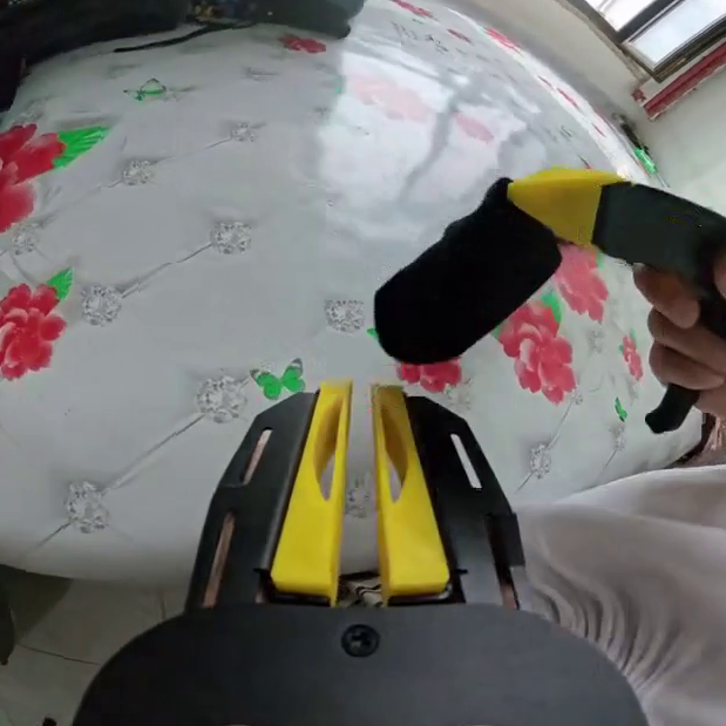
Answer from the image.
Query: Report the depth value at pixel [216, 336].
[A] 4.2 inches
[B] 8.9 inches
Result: [B] 8.9 inches
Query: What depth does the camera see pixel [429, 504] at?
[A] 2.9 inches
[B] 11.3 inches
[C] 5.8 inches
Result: [A] 2.9 inches
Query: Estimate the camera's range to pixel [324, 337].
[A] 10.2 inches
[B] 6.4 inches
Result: [A] 10.2 inches
